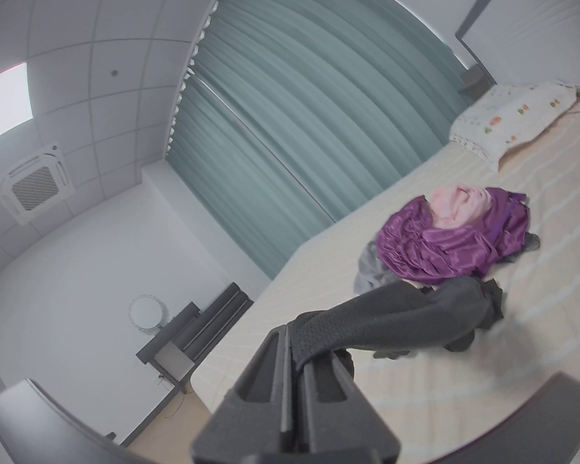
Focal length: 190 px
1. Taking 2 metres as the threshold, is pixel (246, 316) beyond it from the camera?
No
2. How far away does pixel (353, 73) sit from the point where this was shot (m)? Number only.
1.15
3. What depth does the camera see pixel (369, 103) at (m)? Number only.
1.23
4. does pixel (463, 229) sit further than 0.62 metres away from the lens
No
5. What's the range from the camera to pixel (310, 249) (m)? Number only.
1.50
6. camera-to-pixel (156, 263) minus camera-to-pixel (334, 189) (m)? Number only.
0.73
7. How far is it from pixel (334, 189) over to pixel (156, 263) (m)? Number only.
2.69
